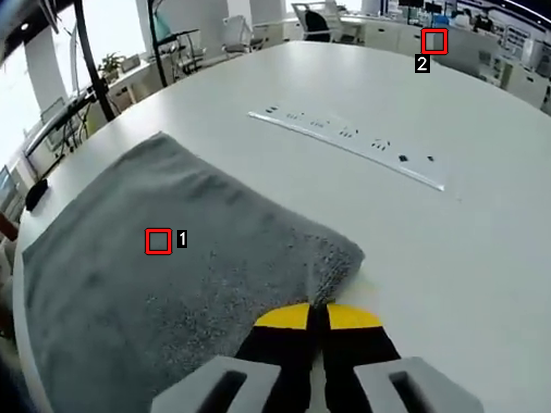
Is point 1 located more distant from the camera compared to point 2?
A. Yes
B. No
B

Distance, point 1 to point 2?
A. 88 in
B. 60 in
A

